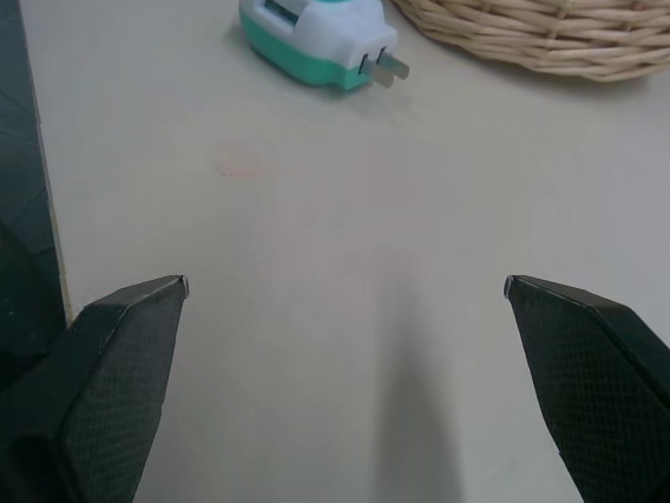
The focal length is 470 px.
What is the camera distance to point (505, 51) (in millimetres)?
236

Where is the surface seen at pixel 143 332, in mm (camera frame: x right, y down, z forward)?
(-32, 13, 77)

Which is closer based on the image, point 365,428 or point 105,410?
point 105,410

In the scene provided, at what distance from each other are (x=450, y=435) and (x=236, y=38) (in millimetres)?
206

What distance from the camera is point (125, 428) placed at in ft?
0.222

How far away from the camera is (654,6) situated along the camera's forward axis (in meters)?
0.224

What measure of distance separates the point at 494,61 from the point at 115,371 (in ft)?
0.846

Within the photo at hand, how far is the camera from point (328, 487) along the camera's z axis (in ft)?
0.352

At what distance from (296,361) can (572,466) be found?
7.0 centimetres

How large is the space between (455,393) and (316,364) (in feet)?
0.128

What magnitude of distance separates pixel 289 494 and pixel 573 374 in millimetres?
66

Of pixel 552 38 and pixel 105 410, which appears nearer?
pixel 105 410

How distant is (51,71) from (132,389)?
0.176 metres

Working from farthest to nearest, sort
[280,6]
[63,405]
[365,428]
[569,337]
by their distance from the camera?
[280,6], [365,428], [569,337], [63,405]

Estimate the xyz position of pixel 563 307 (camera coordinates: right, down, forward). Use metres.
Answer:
(0.040, 0.010, 0.081)

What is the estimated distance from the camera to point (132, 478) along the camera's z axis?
70 mm

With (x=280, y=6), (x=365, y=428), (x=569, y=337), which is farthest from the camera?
(x=280, y=6)

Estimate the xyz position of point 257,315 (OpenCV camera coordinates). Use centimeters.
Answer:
(-2.2, 1.8, 13.2)

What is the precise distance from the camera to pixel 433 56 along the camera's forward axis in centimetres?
25.3

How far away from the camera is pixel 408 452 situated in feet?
0.381

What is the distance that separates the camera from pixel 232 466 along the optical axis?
0.103 metres

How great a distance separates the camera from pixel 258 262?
0.477 ft

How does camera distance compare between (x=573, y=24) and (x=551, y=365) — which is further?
(x=573, y=24)
